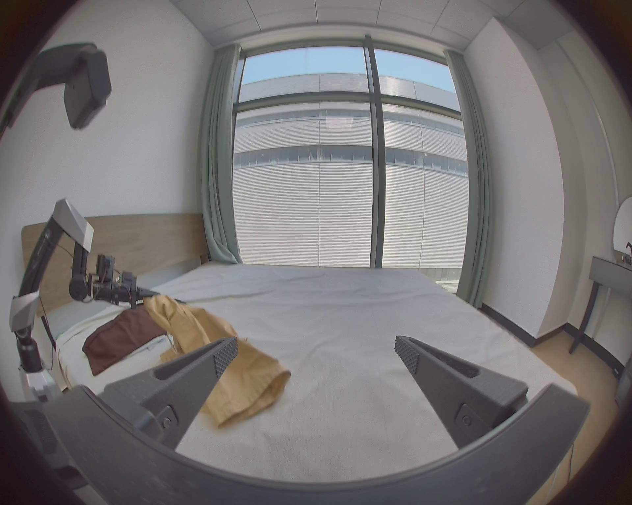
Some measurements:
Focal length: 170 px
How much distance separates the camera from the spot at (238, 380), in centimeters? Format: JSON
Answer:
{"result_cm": 33.7}
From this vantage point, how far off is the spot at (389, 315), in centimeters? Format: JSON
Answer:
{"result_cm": 69.6}
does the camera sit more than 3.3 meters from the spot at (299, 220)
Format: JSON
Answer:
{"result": false}
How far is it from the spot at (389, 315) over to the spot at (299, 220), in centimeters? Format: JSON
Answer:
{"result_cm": 111.8}
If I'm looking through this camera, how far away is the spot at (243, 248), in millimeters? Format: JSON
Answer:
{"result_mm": 1578}
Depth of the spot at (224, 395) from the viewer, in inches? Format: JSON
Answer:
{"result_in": 10.8}
